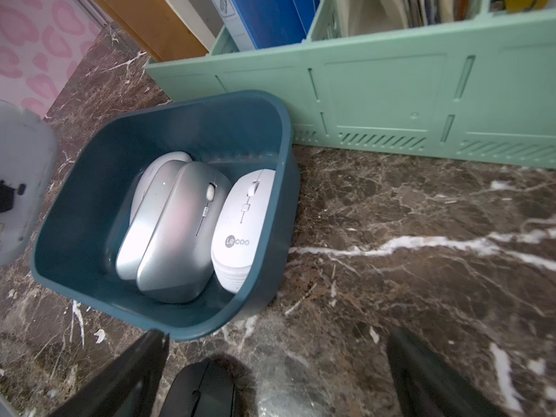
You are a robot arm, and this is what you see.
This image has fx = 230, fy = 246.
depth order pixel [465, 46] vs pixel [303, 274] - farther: pixel [303, 274]
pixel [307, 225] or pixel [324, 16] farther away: pixel [307, 225]
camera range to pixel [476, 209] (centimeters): 15
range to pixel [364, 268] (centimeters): 16
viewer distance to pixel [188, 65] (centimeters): 18
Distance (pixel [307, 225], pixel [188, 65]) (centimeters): 15
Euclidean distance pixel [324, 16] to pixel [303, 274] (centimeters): 16
